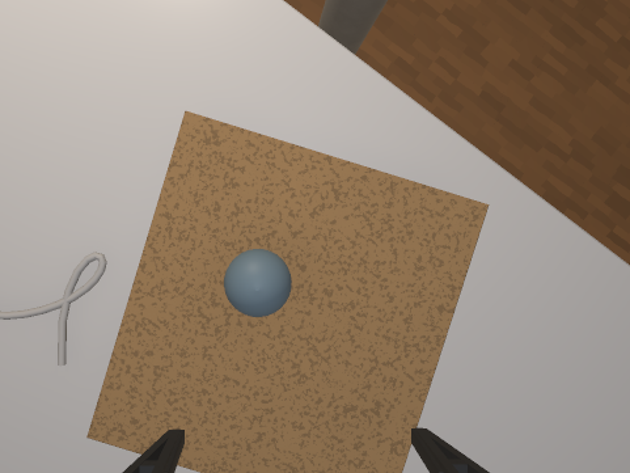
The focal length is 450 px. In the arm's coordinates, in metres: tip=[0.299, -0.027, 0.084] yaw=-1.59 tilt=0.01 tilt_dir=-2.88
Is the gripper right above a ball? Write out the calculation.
Ball: at (257, 282)
Spot straight below the gripper: (281, 319)
Error right in the picture: about -0.016 m
Error up in the picture: about 0.034 m
Picture right, in the arm's axes = (cos(yaw), sin(yaw)) = (cos(-1.59), sin(-1.59)) = (-0.019, -1.000)
Picture up, in the arm's axes = (-sin(yaw), cos(yaw)) = (1.000, -0.019)
Move = error right * picture right + error up * picture up = -0.016 * (-0.019, -1.000) + 0.034 * (1.000, -0.019) = (0.034, 0.015) m
Target = tip + move = (0.299, -0.027) + (0.034, 0.015) = (0.333, -0.012) m
Length of the move = sqrt(0.034^2 + 0.015^2) = 0.037 m
Lined up (within 0.02 m)? 0.037 >= 0.02, so no
